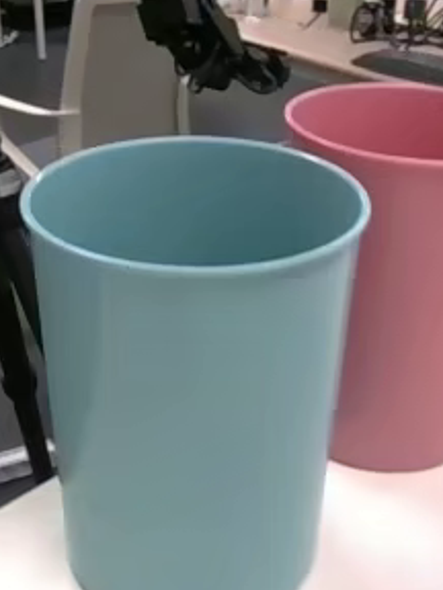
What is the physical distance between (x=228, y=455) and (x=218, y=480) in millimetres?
15

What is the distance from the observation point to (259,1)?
96.87 inches

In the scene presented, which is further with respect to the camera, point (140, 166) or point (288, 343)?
point (140, 166)

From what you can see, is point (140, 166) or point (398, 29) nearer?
point (140, 166)

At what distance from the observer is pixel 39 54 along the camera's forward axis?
5130 mm

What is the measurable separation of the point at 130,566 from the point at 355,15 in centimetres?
196.5

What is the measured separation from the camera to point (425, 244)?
0.453 metres

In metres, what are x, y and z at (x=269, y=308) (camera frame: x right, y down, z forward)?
(0.020, 0.005, 0.331)

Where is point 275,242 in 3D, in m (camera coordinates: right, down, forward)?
(0.031, -0.030, 0.454)

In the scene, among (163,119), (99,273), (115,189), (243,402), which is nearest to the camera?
(99,273)

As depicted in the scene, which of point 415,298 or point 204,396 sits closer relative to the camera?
point 204,396

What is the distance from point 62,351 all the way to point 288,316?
104 millimetres

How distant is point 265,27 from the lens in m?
2.341

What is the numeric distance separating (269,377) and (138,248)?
145 mm

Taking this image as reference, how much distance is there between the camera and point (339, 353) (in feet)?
1.293

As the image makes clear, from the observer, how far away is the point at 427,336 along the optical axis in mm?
487

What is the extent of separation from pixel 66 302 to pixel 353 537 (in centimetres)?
25.3

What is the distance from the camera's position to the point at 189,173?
457 mm

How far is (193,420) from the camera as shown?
0.353 metres

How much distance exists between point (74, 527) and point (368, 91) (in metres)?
0.349

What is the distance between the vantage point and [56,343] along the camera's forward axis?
1.208ft

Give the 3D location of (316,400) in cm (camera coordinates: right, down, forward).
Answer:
(4.5, 5.0, 38.3)

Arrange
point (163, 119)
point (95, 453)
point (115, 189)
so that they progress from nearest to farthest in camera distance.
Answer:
point (95, 453) → point (115, 189) → point (163, 119)
